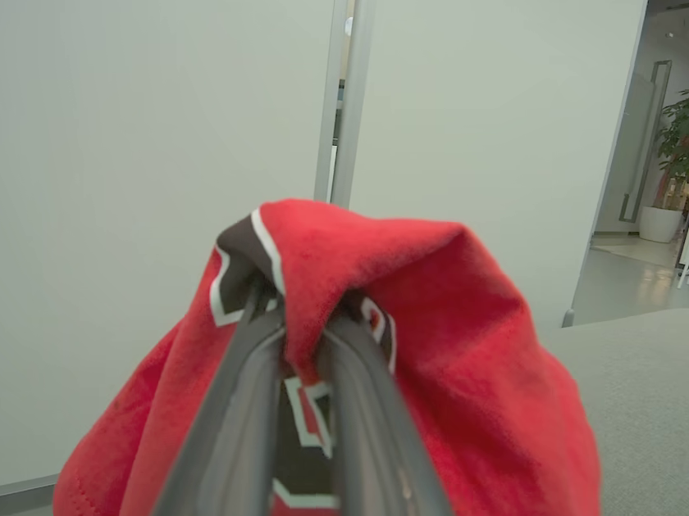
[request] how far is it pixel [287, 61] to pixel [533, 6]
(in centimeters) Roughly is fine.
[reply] about 64 centimeters
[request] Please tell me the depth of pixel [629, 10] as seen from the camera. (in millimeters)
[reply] about 1134 millimeters
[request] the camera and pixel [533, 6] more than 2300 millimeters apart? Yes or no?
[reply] no
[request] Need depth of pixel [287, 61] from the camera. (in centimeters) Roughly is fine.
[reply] about 67 centimeters
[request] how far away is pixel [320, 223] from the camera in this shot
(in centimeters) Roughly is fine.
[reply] about 9 centimeters
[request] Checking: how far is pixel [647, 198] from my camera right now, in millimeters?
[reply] about 4536 millimeters
